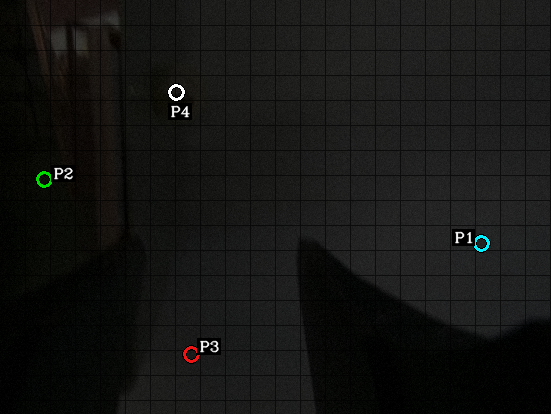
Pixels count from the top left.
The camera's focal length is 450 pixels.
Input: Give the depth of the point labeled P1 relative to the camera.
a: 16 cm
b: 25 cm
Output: b
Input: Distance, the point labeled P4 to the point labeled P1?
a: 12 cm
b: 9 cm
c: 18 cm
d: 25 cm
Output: c
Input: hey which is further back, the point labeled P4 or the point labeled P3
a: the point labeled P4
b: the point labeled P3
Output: b
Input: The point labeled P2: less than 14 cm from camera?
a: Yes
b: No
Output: b
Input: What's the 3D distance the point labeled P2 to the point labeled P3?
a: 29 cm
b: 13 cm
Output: b
